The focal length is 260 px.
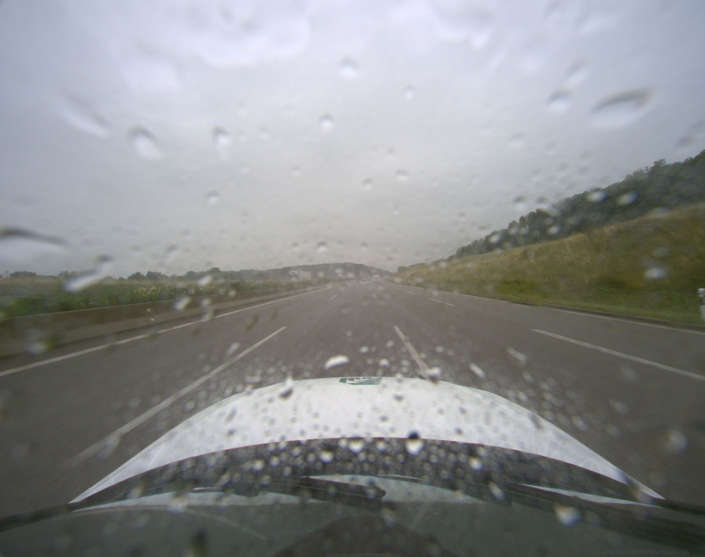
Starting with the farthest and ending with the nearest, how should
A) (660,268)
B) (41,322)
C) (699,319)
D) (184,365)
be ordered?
(660,268) > (699,319) > (41,322) > (184,365)

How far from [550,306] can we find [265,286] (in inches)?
757

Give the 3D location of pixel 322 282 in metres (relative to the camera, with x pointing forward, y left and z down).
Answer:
(48.52, 6.39, 1.10)

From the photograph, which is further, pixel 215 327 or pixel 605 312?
pixel 605 312

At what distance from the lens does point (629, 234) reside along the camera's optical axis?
17.9 meters

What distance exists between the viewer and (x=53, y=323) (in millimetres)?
6377

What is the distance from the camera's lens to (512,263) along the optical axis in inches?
1120

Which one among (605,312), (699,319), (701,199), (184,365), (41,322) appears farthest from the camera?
(701,199)

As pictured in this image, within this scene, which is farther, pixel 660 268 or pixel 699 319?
pixel 660 268

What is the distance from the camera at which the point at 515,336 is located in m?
6.73

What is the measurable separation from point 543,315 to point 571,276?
11049 millimetres

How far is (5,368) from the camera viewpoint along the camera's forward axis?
5.07m

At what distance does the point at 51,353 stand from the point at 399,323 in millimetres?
8904

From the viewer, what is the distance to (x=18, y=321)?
577 cm

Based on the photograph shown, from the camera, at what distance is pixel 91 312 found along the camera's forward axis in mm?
7355

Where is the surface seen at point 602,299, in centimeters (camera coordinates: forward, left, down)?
(1429, -1325, 119)

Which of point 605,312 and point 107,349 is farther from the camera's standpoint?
point 605,312

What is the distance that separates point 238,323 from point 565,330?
33.9 ft

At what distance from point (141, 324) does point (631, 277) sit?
22.0m

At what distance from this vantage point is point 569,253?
69.5 feet

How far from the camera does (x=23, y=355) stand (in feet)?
18.5

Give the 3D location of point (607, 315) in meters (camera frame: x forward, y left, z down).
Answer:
(10.44, -9.91, 1.50)

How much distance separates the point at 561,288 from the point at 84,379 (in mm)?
22760
